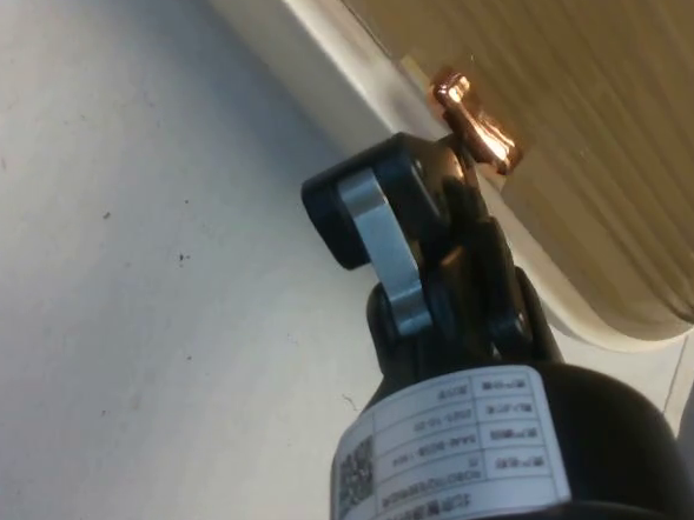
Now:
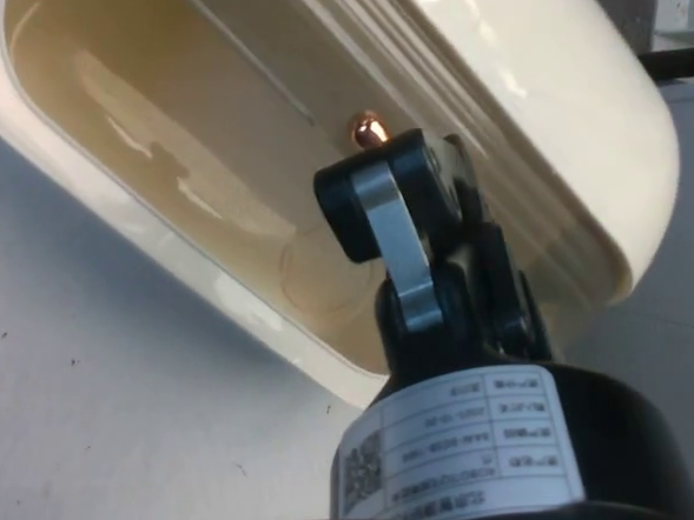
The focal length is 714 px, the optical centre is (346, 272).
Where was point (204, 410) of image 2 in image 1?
[318, 333]
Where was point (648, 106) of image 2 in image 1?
out of view
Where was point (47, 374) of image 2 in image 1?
[150, 270]
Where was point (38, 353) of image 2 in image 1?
[141, 244]
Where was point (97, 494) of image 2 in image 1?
[191, 415]
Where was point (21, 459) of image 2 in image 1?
[112, 365]
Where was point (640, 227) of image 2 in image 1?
out of view
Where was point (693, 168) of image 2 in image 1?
out of view
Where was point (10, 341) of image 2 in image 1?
[111, 226]
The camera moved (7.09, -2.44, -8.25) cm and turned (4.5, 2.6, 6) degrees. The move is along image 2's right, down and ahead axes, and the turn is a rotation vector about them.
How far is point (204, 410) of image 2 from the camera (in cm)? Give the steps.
In image 1: (318, 333)
Lens distortion: small
Without the rotation = (318, 333) rotated by (-4.5, -2.6, -6) degrees = (295, 394)
Parallax in x = 295 - 204 = 91 px
Pixels from centre = 295 - 346 = -51 px
Depth = (focal length * move right - pixels from centre * move ahead) / parallax = (714 * 7.09 - (-51) * (-8.25)) / 91 = (5062.26 - 420.75) / 91 = 4641.51 / 91 = 51.0 cm
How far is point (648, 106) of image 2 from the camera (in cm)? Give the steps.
In image 1: out of view, so can't triangulate
Depth by eye ~ 33.7 cm
